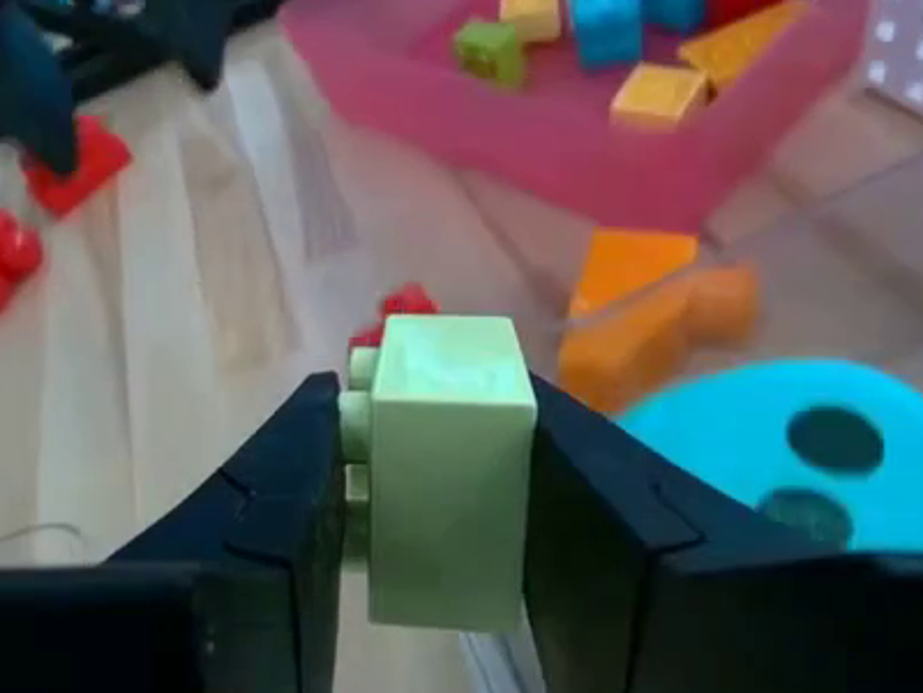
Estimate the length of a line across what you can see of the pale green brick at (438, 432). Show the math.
Real size ≈ 4.3 cm
Edges: (438, 315), (438, 629)
Size in the image = 629 - 315 = 314 px
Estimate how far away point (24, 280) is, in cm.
44.3
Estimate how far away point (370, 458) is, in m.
0.09
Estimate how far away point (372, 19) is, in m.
0.45
